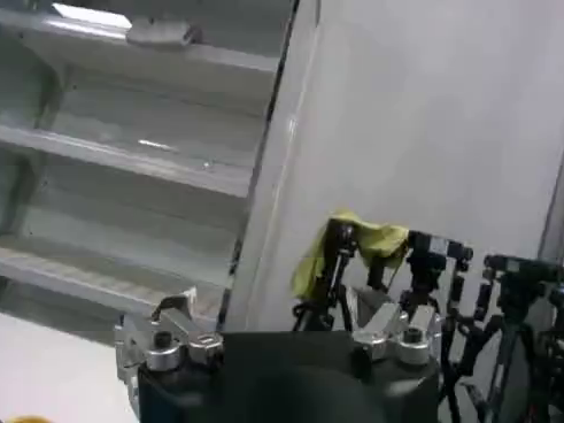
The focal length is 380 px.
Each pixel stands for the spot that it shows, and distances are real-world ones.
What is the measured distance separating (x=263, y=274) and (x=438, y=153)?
0.823m

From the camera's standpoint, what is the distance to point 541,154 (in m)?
1.481

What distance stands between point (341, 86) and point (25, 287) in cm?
142.2

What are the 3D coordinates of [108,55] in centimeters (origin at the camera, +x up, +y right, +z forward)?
(48.0, -53.6, 115.5)

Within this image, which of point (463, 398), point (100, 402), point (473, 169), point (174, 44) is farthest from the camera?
point (473, 169)

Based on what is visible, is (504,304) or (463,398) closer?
(504,304)

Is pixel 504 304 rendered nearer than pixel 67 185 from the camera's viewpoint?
Yes

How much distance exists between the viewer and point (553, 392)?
3.365ft

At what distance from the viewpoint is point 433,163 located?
1506 mm

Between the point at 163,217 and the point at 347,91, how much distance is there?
34.16 inches

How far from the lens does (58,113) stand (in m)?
1.427

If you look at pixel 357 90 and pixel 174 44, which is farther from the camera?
pixel 357 90

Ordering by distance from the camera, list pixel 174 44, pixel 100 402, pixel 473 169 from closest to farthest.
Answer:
pixel 100 402
pixel 174 44
pixel 473 169

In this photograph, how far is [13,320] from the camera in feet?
1.743

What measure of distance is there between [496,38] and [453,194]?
625mm

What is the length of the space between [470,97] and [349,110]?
0.465 meters

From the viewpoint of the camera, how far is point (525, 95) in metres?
1.490

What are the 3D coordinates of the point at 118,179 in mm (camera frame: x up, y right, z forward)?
(116, -603, 1381)

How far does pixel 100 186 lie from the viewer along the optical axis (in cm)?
138.4

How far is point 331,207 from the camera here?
1.483 m

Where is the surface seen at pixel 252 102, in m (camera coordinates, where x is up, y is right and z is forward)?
(0.382, -0.107, 1.347)

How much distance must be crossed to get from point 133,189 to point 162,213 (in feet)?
0.467

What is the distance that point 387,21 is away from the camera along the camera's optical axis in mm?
1537
